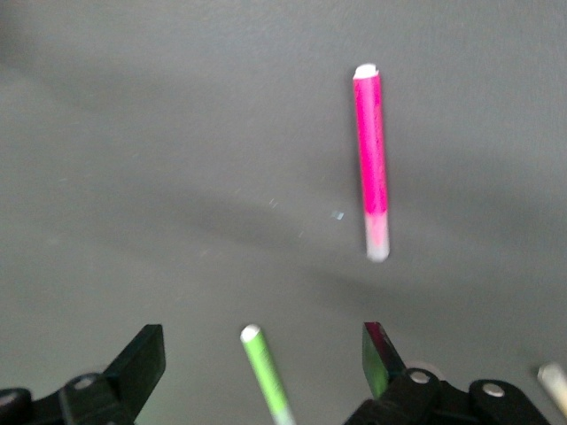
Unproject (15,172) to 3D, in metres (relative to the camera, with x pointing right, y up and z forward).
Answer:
(-0.247, 0.040, 0.310)

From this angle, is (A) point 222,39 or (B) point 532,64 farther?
(A) point 222,39

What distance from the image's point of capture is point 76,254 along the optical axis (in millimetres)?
333

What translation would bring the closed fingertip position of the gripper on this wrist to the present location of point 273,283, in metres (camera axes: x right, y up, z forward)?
(-0.001, 0.004, 0.133)

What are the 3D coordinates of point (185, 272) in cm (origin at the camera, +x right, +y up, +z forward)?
(-9.2, -5.1, 31.2)

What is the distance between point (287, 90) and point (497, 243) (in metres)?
0.184

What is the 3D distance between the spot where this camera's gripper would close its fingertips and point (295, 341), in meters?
0.162

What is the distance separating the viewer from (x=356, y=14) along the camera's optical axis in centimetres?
20.8

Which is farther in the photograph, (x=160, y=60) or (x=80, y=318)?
(x=80, y=318)

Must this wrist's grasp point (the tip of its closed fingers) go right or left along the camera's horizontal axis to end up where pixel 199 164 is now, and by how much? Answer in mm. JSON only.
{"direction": "left", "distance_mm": 57}

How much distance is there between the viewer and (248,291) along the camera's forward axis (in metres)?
0.306

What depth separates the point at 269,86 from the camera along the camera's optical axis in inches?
9.24

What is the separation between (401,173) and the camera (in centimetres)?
23.9

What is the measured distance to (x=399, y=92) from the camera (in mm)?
220

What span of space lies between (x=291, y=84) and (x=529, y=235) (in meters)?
0.195

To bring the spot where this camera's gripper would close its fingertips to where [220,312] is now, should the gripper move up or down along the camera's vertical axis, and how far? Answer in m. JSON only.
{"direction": "down", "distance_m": 0.029}

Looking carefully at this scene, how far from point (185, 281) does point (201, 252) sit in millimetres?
37

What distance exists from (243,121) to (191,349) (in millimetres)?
238

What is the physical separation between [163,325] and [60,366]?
175 mm

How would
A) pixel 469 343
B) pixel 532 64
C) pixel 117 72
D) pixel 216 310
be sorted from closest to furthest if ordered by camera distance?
1. pixel 532 64
2. pixel 117 72
3. pixel 469 343
4. pixel 216 310

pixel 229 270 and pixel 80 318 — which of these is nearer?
pixel 229 270

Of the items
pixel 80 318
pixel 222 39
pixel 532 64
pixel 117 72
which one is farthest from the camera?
pixel 80 318

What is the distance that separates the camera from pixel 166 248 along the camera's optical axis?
307mm

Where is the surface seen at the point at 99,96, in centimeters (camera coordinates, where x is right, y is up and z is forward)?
(-14.5, 9.3, 26.4)

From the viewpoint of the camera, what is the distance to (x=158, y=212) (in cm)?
29.4

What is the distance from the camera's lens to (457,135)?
222 millimetres

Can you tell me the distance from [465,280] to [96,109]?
12.42 inches
